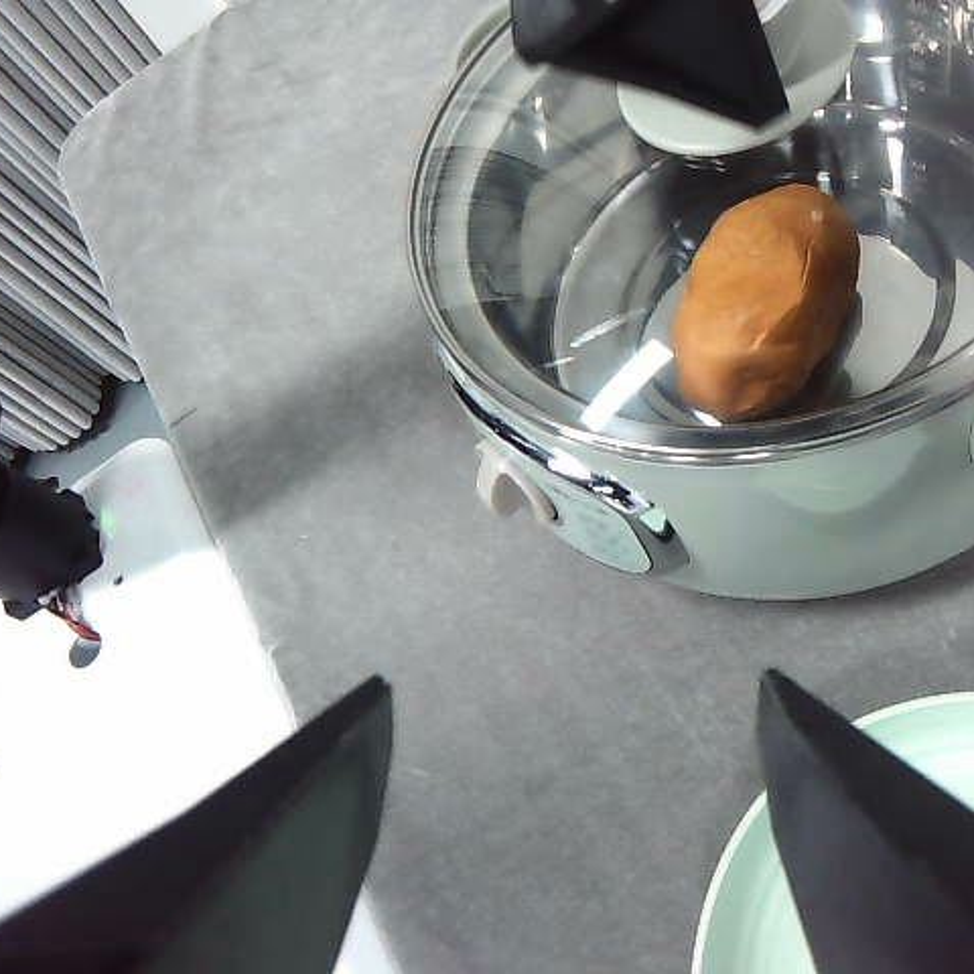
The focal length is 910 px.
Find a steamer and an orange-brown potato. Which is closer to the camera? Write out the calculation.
Steamer: pixel (798, 488), depth ~ 26.4 cm
Orange-brown potato: pixel (768, 297), depth ~ 31.2 cm
Comparison: 26.4 < 31.2
Closer to the camera: steamer
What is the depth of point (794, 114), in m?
0.256
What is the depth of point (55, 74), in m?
1.304
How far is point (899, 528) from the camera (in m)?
0.293
